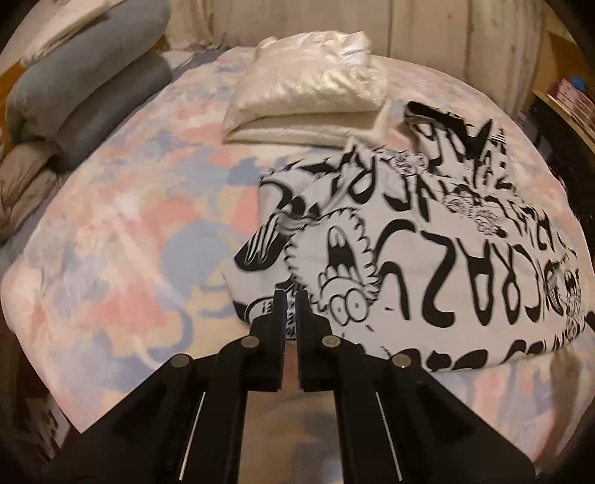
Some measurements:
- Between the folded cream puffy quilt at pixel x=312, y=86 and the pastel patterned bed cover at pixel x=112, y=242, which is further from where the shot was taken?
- The folded cream puffy quilt is further.
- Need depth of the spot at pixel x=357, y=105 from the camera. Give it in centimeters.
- Around 32.5 centimeters.
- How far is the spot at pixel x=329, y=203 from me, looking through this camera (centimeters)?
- I'd say 28.1 centimeters.
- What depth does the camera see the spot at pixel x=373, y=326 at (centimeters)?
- Close to 20.7 centimeters.
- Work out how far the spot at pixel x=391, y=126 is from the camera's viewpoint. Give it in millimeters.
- It's 452 millimeters away.
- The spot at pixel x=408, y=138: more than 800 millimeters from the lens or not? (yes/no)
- no
